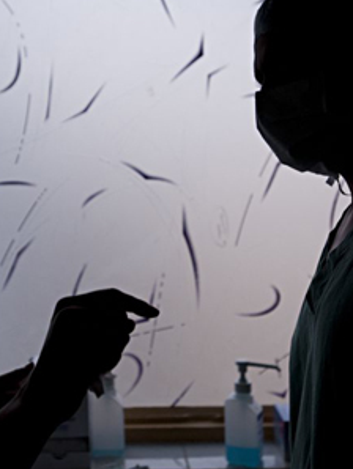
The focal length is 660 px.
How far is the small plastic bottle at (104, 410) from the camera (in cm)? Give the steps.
Endpoints: (107, 372), (110, 458)
Physical size ≈ 17.9 cm
Apparent size = √((110 - 107)² + (458 - 372)²) = 86 px
Distance = focal length · physical size / apparent size = 660 · 17.9 / 86 = 137.4 cm
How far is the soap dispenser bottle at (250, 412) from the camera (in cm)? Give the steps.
Endpoints: (256, 361), (237, 468)
Physical size ≈ 21.7 cm
Apparent size = √((256 - 237)² + (468 - 361)²) = 109 px
Distance = focal length · physical size / apparent size = 660 · 21.7 / 109 = 131.4 cm
